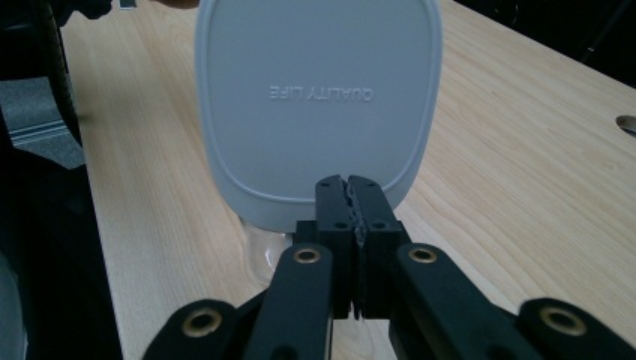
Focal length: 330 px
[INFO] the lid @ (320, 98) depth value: 115 mm.
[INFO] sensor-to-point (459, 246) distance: 240 mm.
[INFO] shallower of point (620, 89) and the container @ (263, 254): The container @ (263, 254).
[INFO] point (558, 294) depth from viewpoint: 220 mm.
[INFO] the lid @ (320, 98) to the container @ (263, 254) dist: 142 mm.
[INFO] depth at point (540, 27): 1877 mm.
